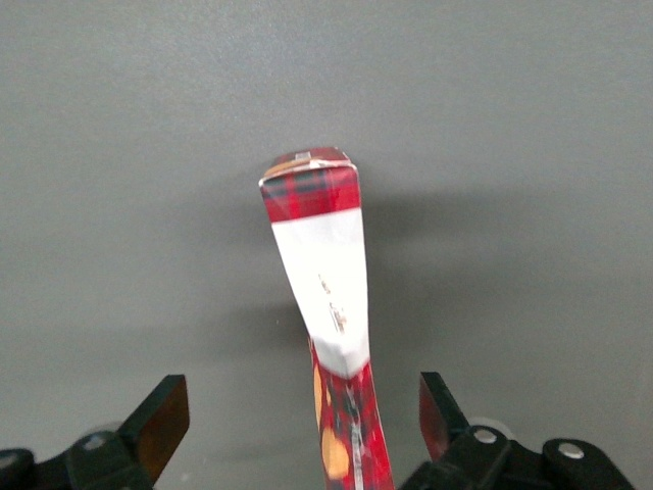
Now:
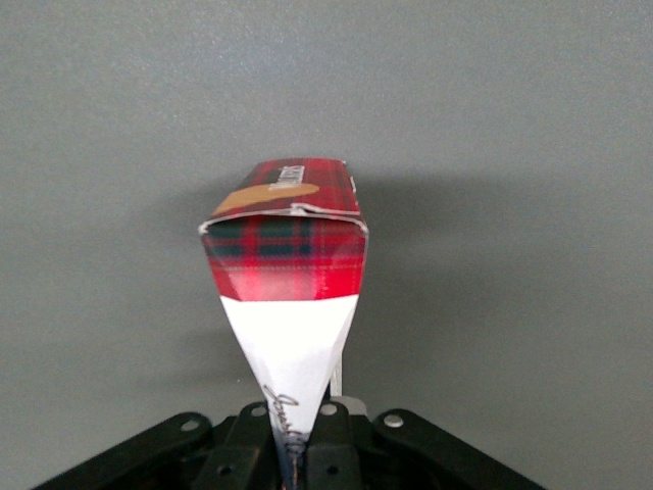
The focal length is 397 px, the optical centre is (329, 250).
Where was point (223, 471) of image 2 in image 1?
on the gripper
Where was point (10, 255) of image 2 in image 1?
[113, 220]
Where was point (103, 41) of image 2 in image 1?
[187, 64]
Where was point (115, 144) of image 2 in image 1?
[192, 137]
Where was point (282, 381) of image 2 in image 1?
[321, 274]
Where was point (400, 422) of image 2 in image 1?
on the gripper
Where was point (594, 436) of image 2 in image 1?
[561, 370]
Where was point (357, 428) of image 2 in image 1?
on the gripper
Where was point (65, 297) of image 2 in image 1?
[150, 252]
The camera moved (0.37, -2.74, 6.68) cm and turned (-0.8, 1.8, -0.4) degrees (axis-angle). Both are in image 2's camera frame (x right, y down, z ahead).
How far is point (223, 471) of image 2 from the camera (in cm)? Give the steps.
Match in image 1: it moves with the camera, so can't triangulate
Estimated depth ≈ 8.5 cm
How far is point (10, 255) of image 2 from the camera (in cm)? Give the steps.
Match in image 1: (113, 220)
Lens distortion: small
With the camera's turn undone = (113, 220) rotated by (0.8, -1.8, 0.4) degrees = (97, 212)
Shift in x = 97 - 10 = 87 px
Pixels from centre = 97 - 329 = -232 px
Depth = (focal length · move right - pixels from centre · move ahead) / shift = (397 · 0.37 - (-232) · 6.68) / 87 = (146.89 - (-1549.76)) / 87 = 1696.65 / 87 = 19.5 cm
